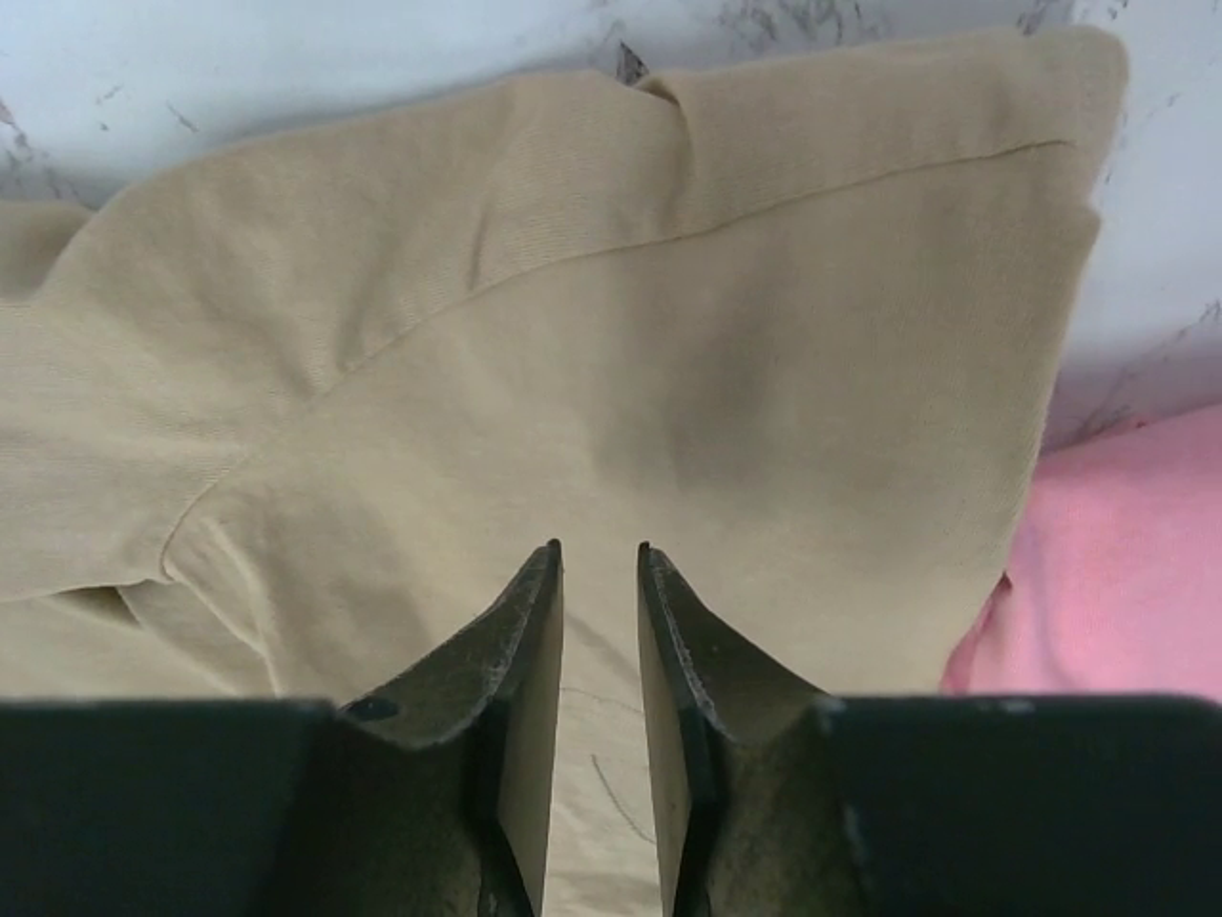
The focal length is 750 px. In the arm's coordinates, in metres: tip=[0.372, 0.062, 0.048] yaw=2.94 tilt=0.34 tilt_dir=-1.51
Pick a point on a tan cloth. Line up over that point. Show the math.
Tan cloth: at (732, 316)
Spot straight below the gripper: (607, 502)
Gap right in the image ≈ 0.022 m
Gap up in the image ≈ 0.050 m
Image right, in the arm's axes = (cos(yaw), sin(yaw)) = (cos(2.94), sin(2.94)) = (-0.980, 0.200)
Image up, in the arm's axes = (-sin(yaw), cos(yaw)) = (-0.200, -0.980)
Move = gap right × image right + gap up × image up = 0.022 × (-0.980, 0.200) + 0.050 × (-0.200, -0.980) = (-0.032, -0.045) m
New position = tip + move = (0.372, 0.062) + (-0.032, -0.045) = (0.340, 0.017) m
Length of the move = √((-0.032)² + (-0.045)²) = 0.055 m
Lined up before the move (within 0.02 m)? 0.055 ≥ 0.02, so no
